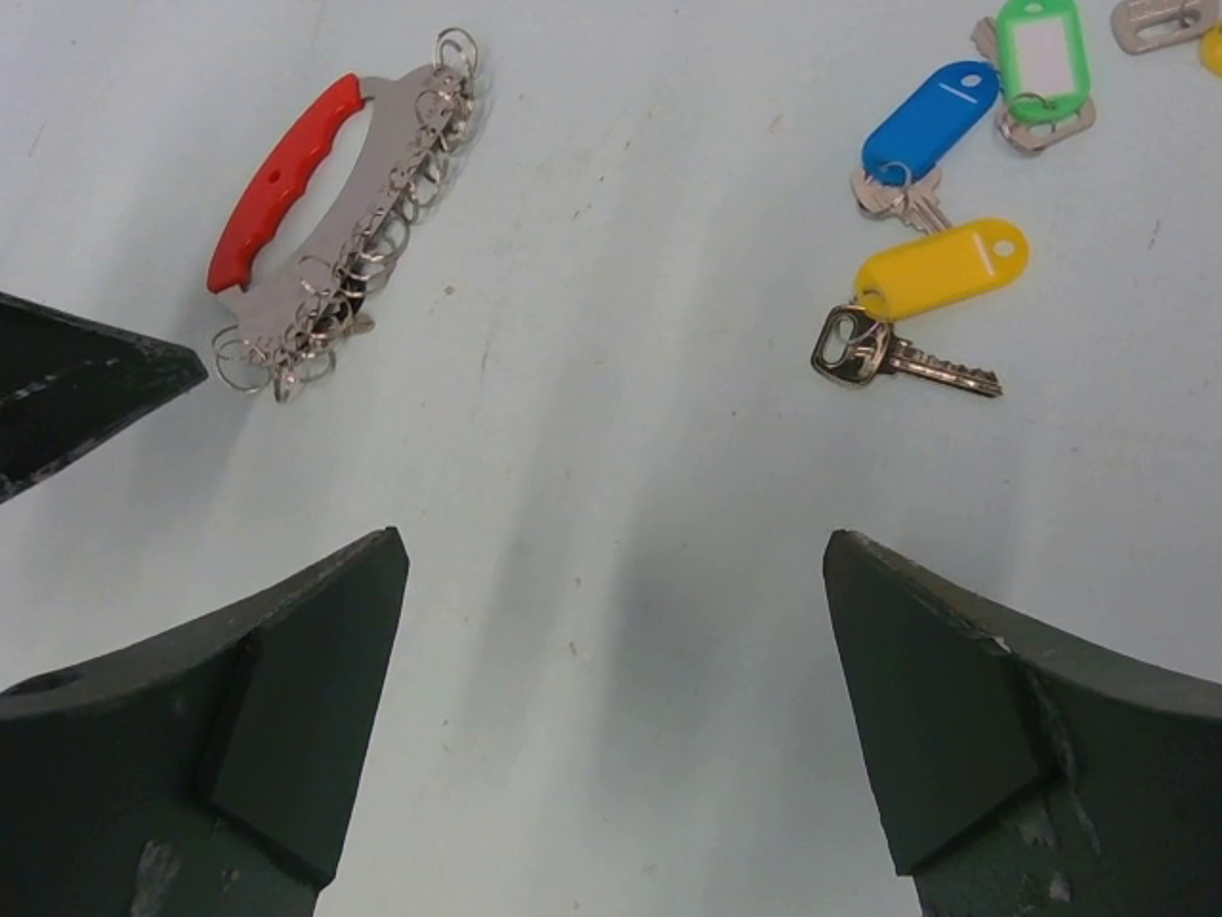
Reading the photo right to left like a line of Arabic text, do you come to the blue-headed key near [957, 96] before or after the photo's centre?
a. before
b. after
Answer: a. before
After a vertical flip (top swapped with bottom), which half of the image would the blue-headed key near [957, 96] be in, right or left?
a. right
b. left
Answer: a. right
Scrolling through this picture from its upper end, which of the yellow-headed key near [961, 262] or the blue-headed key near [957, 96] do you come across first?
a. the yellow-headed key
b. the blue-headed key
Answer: b. the blue-headed key
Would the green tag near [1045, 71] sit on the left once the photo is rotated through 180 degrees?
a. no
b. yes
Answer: b. yes
